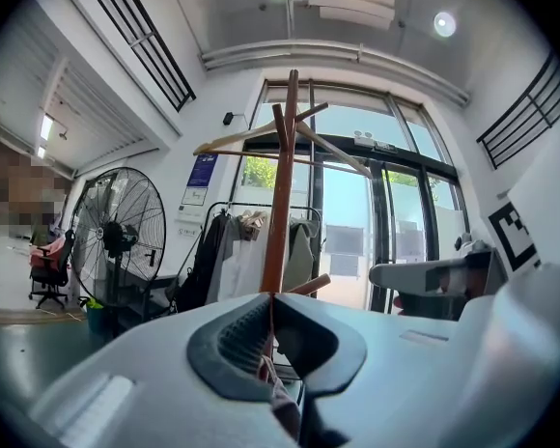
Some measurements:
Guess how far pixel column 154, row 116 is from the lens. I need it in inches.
In this image, the depth of pixel column 154, row 116 is roughly 45.4 inches.

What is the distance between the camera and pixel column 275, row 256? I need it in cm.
Pixel column 275, row 256 has a depth from the camera of 22.0 centimetres.

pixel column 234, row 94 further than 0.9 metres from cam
Yes.

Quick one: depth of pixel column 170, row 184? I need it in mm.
The distance from the camera to pixel column 170, row 184 is 1408 millimetres.

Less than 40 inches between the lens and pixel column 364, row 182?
No.

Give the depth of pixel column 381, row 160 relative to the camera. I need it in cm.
The distance from the camera to pixel column 381, row 160 is 163.3 centimetres.

